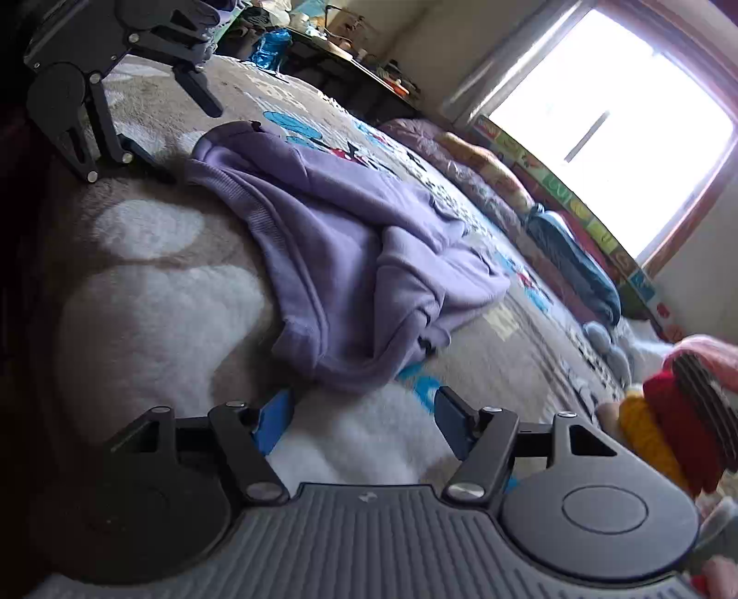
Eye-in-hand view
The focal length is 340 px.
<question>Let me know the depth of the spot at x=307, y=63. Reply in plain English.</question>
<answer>Roughly 1.32 m.</answer>
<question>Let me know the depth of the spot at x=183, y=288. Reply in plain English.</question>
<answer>Roughly 0.15 m.</answer>
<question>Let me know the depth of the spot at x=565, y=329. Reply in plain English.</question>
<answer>Roughly 0.73 m.</answer>
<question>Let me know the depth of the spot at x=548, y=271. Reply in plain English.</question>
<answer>Roughly 1.21 m.</answer>
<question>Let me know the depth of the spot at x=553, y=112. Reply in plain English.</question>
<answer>Roughly 1.56 m.</answer>
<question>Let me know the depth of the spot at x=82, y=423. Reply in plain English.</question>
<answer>Roughly 0.08 m.</answer>
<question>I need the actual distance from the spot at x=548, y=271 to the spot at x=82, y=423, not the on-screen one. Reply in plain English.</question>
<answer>It comes to 1.40 m.</answer>
